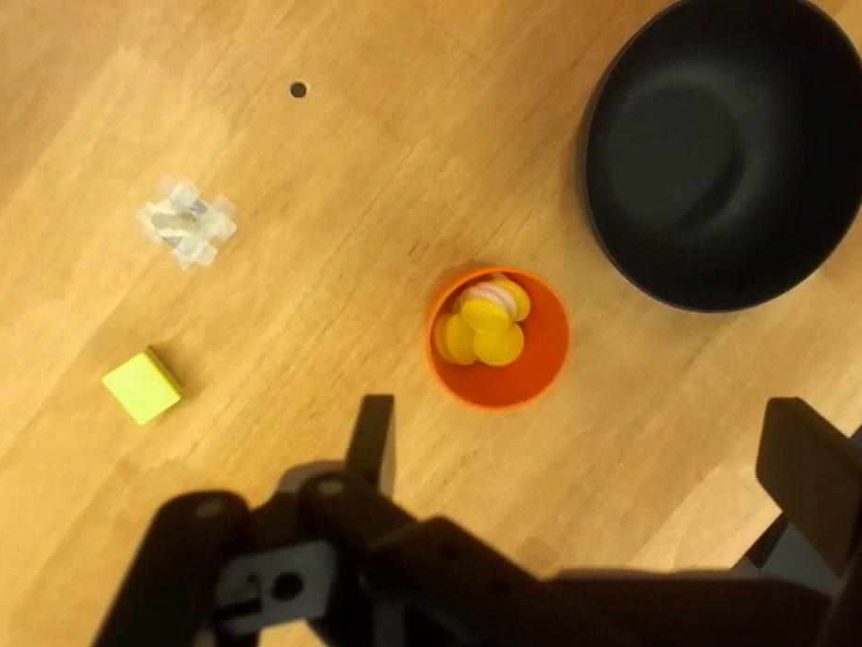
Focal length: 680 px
From the image, the width of the yellow block at pixel (143, 386) is estimated at 3.2 cm.
The distance between the camera and the orange cup at pixel (495, 388) comes out to 37.8 cm.
The black bowl at pixel (728, 157) sits 43.1 cm from the camera.
